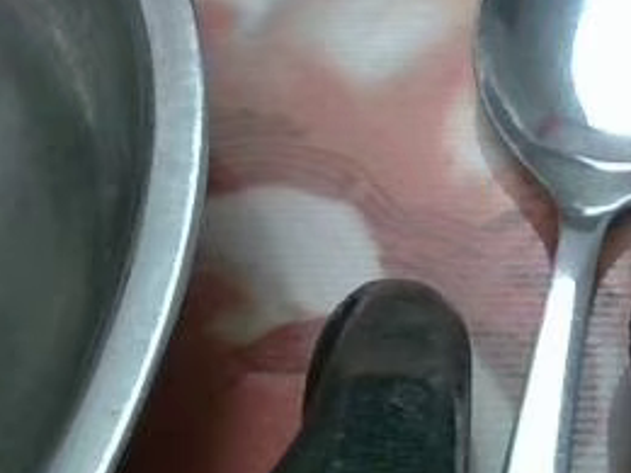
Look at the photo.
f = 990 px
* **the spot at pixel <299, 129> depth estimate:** 0.142m
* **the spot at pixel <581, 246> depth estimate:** 0.117m
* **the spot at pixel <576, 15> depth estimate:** 0.133m
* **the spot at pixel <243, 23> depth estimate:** 0.158m
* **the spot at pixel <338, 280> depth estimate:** 0.126m
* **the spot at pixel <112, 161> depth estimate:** 0.124m
